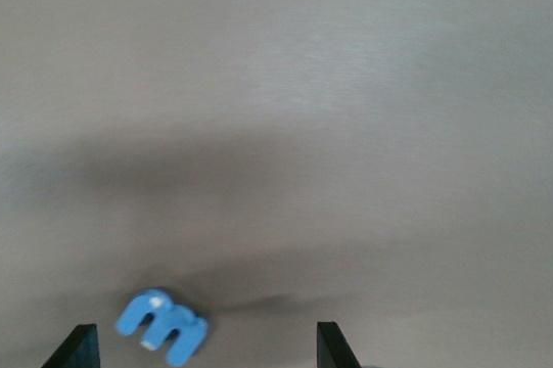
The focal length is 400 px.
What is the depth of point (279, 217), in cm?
17.6
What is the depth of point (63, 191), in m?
0.176
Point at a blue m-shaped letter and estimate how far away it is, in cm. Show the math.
Pixel: (160, 325)
Edges: (128, 303), (197, 348)
Size in pixels = sqrt((197 - 128)^2 + (348 - 303)^2) = 82 px
True size ≈ 3.7 cm
Depth = focal length * true size / size in pixels = 400 * 3.7 / 82 = 18.0 cm
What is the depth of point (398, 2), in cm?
15.8
